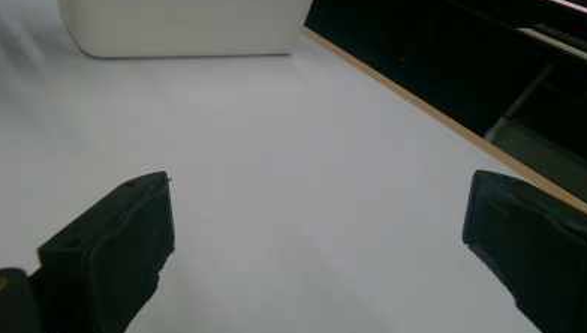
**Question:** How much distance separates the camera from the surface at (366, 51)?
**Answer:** 159.2 cm.

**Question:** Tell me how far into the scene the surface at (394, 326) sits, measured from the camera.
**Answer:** Roughly 18.4 cm from the viewpoint.

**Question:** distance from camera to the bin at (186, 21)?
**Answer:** I'd estimate 32.4 cm.

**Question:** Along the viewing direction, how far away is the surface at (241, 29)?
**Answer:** About 37.2 cm.

